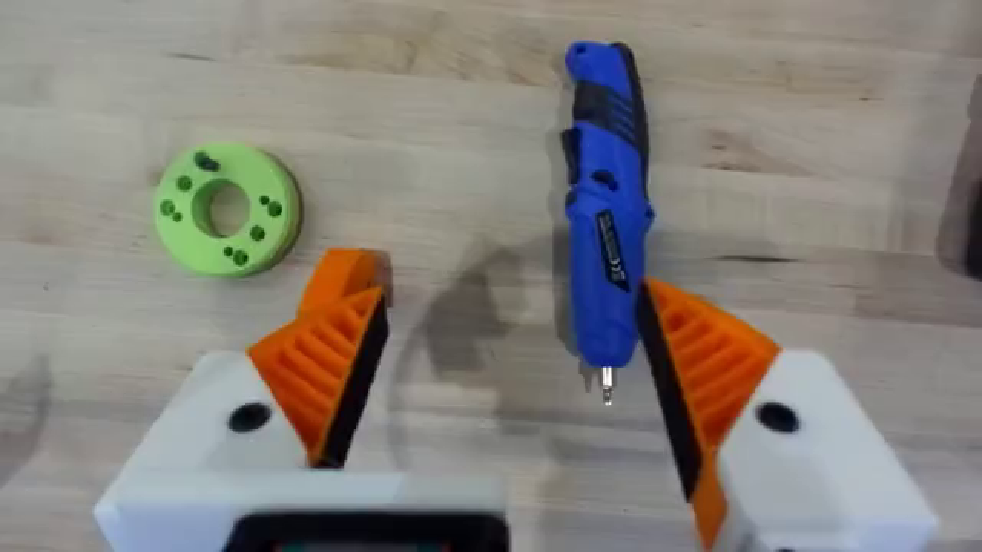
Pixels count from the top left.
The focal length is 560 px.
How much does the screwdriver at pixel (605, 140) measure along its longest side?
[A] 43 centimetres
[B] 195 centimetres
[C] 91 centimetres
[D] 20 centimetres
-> D
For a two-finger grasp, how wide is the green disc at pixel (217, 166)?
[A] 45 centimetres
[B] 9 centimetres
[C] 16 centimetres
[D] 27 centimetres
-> B
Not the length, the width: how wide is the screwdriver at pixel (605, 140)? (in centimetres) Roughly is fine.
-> 5 centimetres
